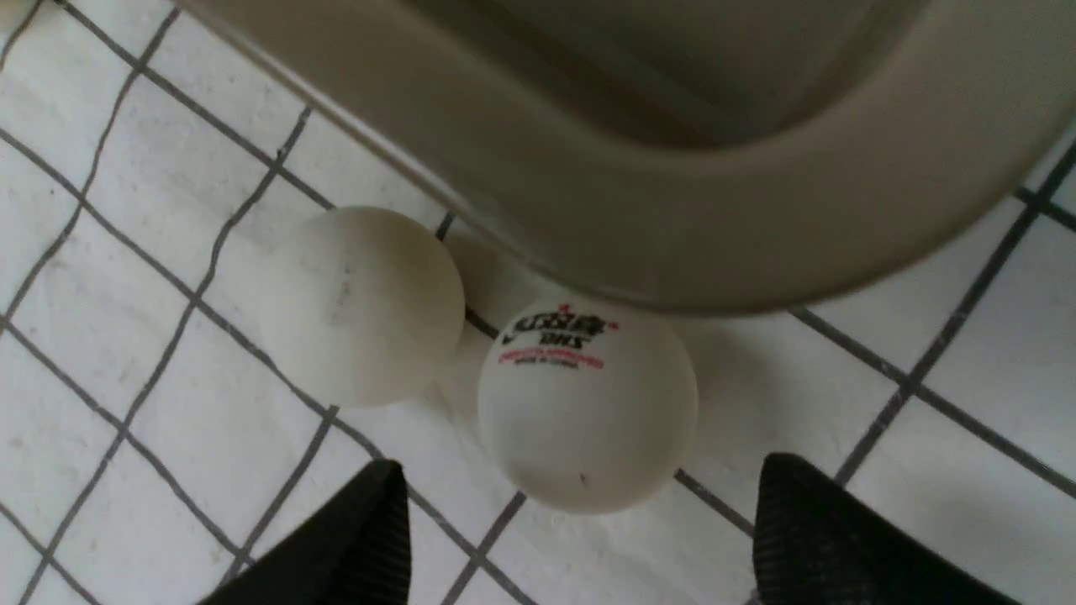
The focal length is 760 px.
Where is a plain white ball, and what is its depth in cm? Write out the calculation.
Pixel: (360, 318)
Edge pixels: (261, 306), (464, 306)
Span in pixels = 464 − 261 = 203 px
Actual span ≈ 3.9 cm
Distance from the camera = focal length × actual span / span in pixels = 760 × 3.9 / 203 = 14.6 cm
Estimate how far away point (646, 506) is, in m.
0.15
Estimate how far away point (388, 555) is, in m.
0.11
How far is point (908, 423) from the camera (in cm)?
14.4
